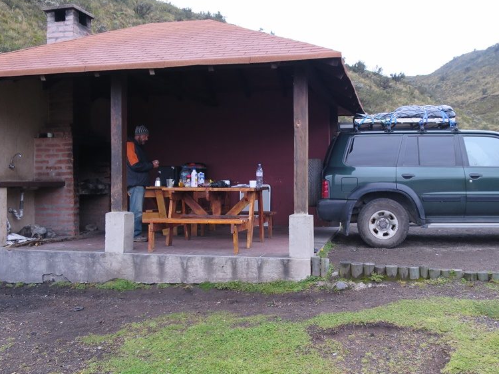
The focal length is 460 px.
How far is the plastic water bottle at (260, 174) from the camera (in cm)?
682.4
